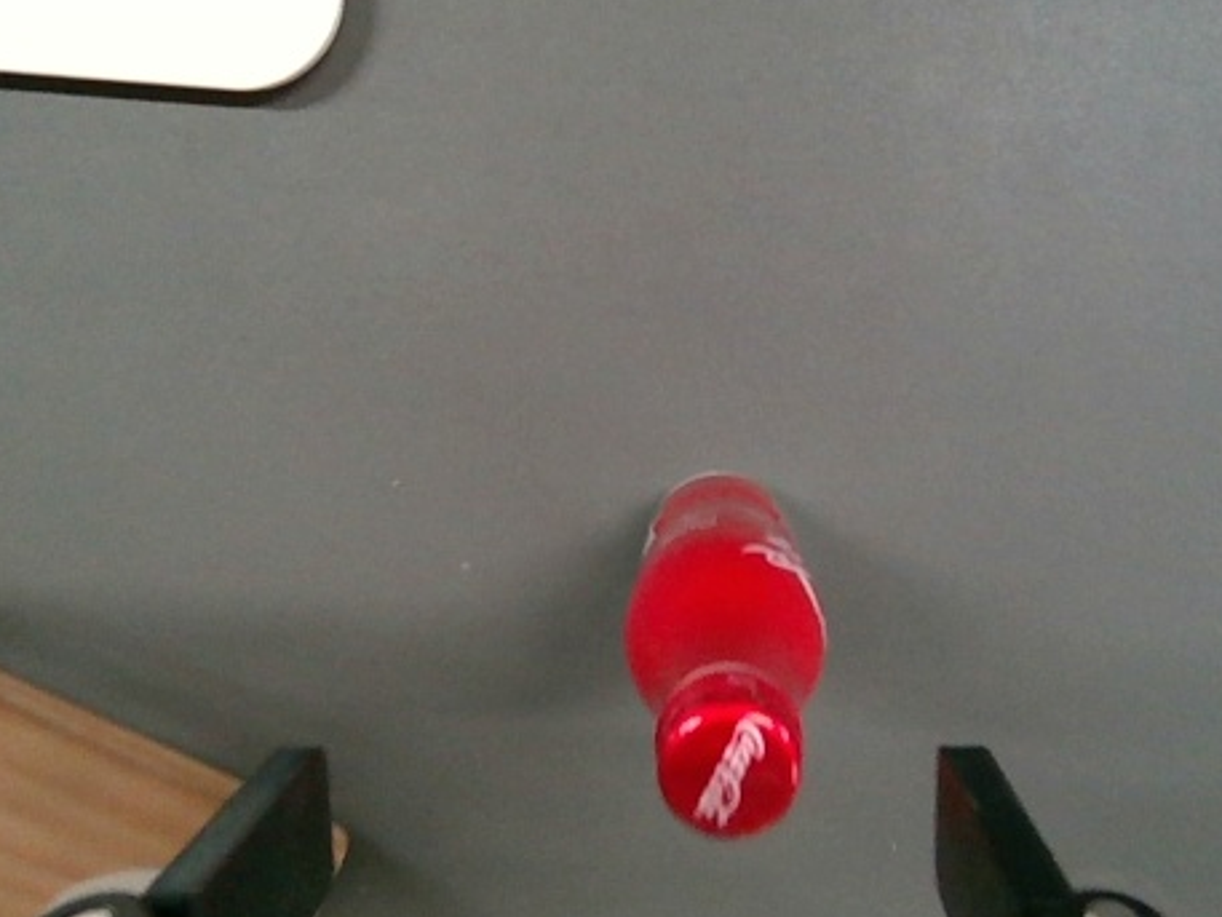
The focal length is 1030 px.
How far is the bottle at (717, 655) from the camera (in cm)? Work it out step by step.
Physical span ~ 4.7 cm
Edges: (627, 655), (822, 655)
Span in pixels = 822 - 627 = 195 px
Distance = focal length * physical span / span in pixels = 1030 * 4.7 / 195 = 24.8 cm
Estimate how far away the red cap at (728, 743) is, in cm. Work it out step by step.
Physical span ~ 2.9 cm
Edges: (728, 672), (728, 835)
Span in pixels = 835 - 672 = 163 px
Distance = focal length * physical span / span in pixels = 1030 * 2.9 / 163 = 18.3 cm
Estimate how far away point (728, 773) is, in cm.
18.4
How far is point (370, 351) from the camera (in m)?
0.36
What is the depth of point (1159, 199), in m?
0.36
